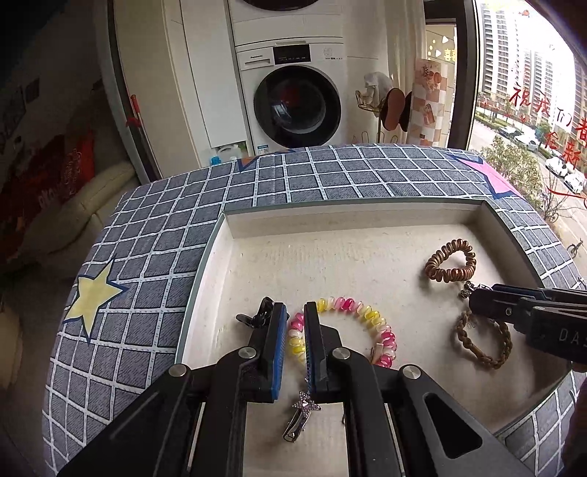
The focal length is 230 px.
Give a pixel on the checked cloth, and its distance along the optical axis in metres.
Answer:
(294,176), 0.310 metres

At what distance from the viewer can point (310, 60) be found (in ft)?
2.958

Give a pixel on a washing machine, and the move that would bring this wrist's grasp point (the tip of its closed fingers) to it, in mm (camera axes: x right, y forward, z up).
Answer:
[297,106], offset (10, 896, 797)

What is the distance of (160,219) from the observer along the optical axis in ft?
0.916

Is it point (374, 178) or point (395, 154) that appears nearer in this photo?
point (374, 178)

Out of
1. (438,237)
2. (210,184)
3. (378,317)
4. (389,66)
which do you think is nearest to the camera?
(378,317)

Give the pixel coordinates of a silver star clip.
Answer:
(306, 402)

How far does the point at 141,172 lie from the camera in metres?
0.960

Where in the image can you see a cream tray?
(352, 209)

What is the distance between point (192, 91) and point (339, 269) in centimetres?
132.6

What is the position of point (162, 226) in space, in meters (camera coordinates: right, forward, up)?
(-0.180, 0.267, 0.033)

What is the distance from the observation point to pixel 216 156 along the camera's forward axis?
1.286 m

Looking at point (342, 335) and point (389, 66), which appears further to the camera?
point (389, 66)

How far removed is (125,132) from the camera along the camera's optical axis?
778 millimetres

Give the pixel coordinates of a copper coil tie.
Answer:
(451,262)

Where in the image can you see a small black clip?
[257, 317]

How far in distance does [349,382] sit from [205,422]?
1.74 inches

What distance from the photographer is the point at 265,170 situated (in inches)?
13.04

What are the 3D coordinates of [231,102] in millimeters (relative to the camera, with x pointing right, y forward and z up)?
(-369, 1056, 848)

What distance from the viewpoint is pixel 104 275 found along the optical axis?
21.5 cm

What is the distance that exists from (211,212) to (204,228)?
32 mm

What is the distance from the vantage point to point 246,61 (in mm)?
870

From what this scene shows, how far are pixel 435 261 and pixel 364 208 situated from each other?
3.22 inches
